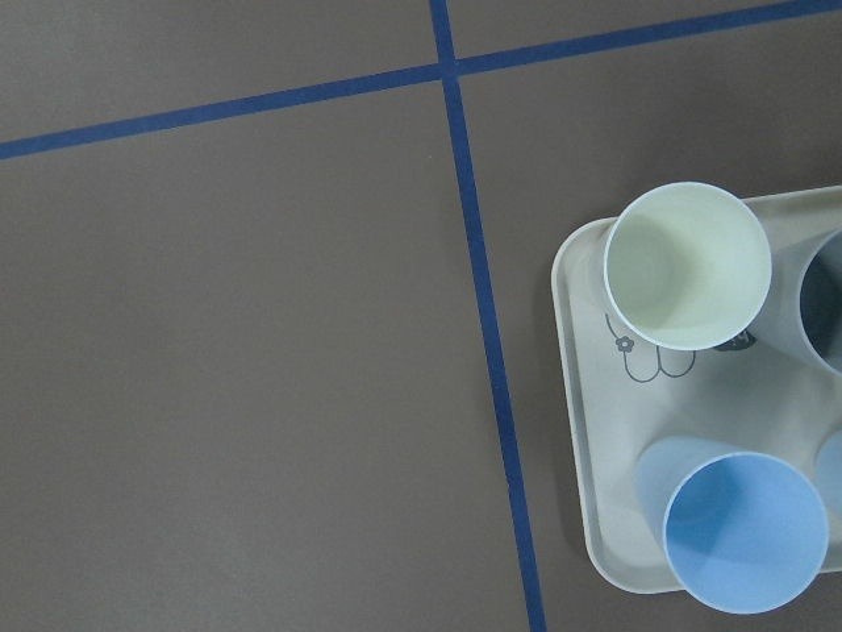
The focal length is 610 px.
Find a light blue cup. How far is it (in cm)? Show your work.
Pixel: (734, 516)
Endpoints: (708, 604), (746, 452)
Apparent span = sqrt((746 - 708)**2 + (604 - 452)**2) = 157 px
Physical span ~ 7.9 cm
Depth = focal length * physical span / apparent span = 610 * 7.9 / 157 = 30.7 cm
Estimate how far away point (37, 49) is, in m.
0.38
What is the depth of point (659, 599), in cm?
37.3
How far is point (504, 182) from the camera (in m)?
0.37
